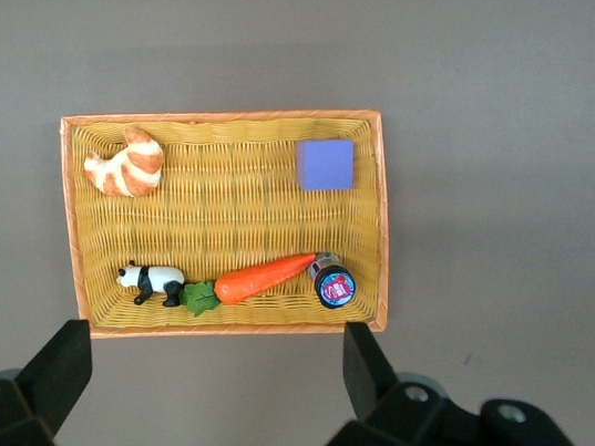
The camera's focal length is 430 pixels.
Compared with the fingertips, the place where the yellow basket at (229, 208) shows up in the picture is higher.
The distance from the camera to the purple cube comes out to 21 inches.
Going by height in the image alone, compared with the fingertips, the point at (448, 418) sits lower.
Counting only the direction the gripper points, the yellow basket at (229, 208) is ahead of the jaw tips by 17 inches.
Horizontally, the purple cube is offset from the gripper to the right.
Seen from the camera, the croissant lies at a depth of 21 inches.
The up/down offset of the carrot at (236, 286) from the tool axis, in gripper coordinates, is 4 inches down.
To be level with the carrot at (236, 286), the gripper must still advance 16 inches.
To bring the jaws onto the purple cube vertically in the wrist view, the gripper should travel 2 inches up.
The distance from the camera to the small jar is 20 inches.
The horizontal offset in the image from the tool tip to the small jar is 5 inches right.
